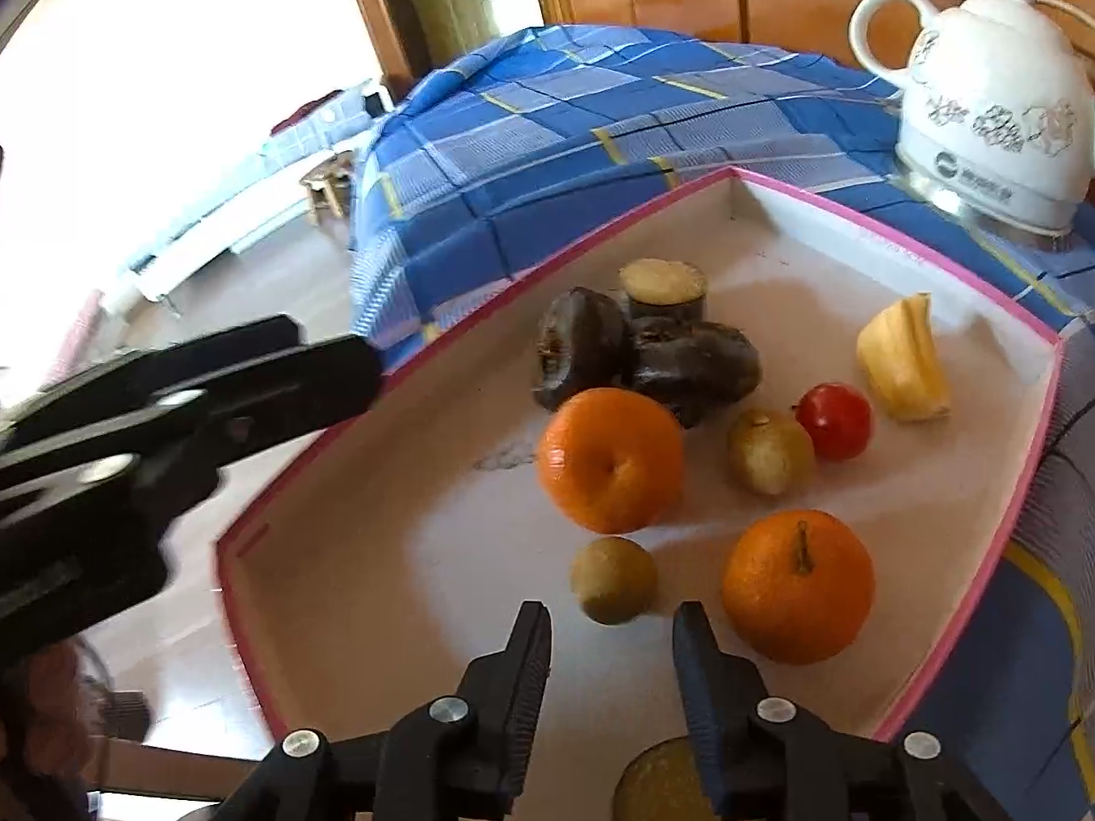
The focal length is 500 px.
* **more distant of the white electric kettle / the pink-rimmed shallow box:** The white electric kettle
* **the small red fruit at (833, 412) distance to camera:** 14.3 centimeters
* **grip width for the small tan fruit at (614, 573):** 2.3 centimeters
